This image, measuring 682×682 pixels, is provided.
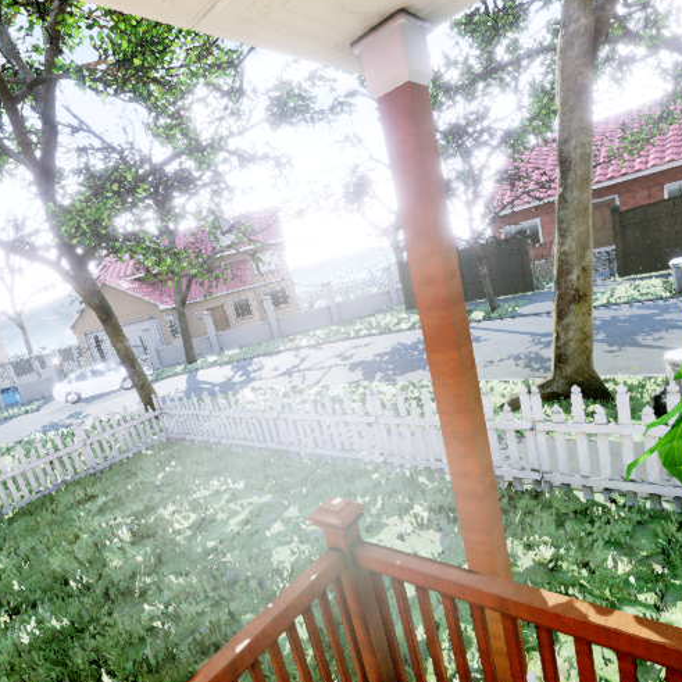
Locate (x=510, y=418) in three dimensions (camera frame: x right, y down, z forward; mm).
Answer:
(1808, 860, 4816)

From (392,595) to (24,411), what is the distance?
24935mm

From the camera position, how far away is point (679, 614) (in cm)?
287

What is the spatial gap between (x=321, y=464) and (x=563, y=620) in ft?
19.0

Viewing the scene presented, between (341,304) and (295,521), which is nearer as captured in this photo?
(295,521)

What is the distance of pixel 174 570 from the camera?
4.64 meters

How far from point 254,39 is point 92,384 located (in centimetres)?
2248

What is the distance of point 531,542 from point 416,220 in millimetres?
3343

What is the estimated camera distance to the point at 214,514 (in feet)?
18.6

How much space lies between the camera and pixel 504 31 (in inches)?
762

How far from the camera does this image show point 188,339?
23556mm

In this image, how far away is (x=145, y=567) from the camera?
473 centimetres

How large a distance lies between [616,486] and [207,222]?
25.5ft

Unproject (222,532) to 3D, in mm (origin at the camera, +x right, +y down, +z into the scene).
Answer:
(-1464, 2378, 5217)

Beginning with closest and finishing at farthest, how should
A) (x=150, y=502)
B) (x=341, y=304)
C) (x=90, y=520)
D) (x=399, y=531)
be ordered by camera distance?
(x=399, y=531), (x=90, y=520), (x=150, y=502), (x=341, y=304)

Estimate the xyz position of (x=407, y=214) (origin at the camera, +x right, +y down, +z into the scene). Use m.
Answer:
(0.29, -0.55, 2.06)

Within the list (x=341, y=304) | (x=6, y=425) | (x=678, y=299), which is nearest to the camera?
(x=678, y=299)

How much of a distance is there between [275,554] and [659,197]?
76.5 ft

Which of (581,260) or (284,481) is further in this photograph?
(581,260)

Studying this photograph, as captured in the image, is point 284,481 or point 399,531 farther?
point 284,481

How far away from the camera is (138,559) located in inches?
182

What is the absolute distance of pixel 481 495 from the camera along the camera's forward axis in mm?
2192

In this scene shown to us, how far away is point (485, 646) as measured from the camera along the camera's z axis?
1.33 metres
